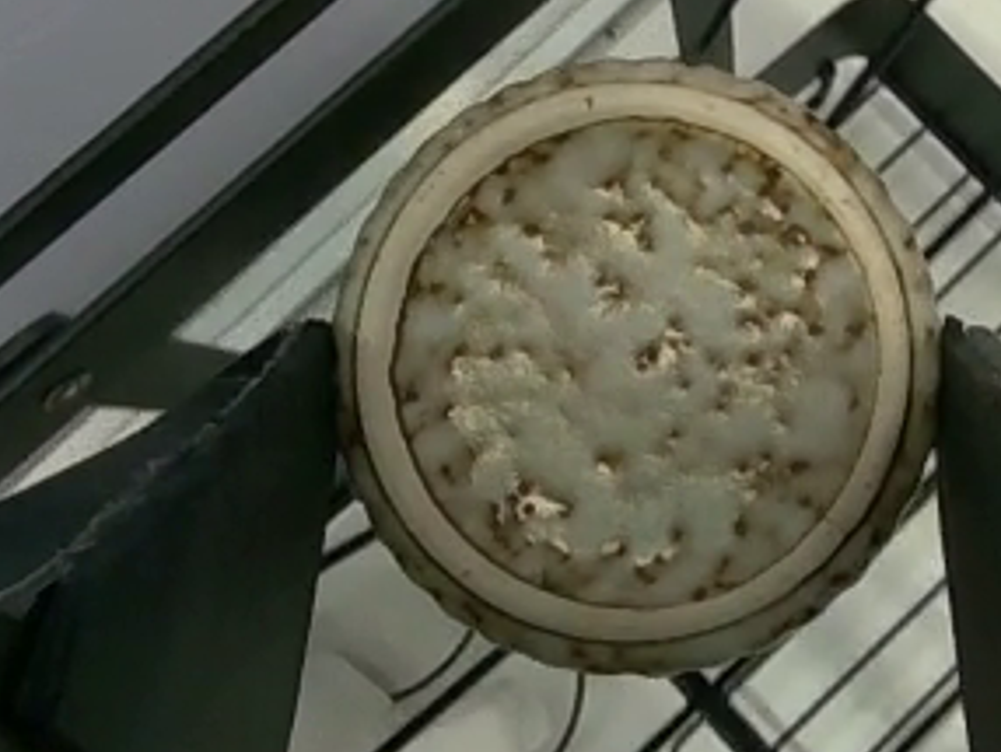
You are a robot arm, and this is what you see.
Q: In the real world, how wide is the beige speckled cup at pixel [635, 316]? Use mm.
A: ~62 millimeters.
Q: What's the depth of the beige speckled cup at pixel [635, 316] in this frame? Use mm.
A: ~147 millimeters.
